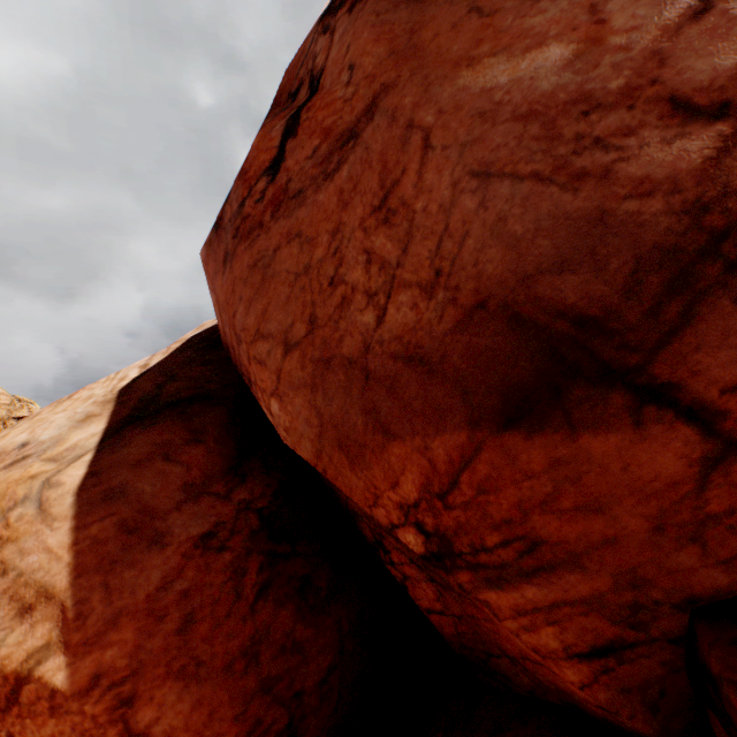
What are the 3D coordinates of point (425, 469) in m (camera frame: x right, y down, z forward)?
(0.68, 1.20, 4.41)

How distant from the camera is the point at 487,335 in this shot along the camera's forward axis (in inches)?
151

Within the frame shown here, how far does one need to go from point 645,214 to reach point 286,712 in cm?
845

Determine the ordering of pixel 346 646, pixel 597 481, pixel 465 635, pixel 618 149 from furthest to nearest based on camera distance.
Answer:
pixel 346 646, pixel 465 635, pixel 597 481, pixel 618 149

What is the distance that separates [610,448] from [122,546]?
7.04 meters

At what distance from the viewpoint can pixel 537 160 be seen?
3.46 metres

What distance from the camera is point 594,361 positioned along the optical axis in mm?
3217

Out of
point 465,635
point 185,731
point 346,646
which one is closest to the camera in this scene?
point 185,731

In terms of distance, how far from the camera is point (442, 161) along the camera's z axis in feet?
13.8

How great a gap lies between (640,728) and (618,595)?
1.66 metres

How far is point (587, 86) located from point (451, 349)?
8.92ft

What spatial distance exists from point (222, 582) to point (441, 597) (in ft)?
12.3

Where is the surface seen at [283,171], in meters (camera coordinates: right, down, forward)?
(-1.40, -3.28, 6.11)

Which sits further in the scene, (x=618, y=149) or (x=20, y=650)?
(x=20, y=650)

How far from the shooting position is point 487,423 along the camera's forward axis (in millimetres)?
3895

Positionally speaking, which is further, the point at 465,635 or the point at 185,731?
the point at 465,635

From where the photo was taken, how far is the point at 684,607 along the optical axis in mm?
3893

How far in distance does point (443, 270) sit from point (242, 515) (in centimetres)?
572

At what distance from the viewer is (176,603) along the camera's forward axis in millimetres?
5789

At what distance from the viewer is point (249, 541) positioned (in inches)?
264

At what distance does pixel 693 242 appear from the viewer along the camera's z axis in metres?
2.75

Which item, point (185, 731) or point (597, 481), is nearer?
point (597, 481)

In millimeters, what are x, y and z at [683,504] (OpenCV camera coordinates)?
(2926, 1268, 3424)
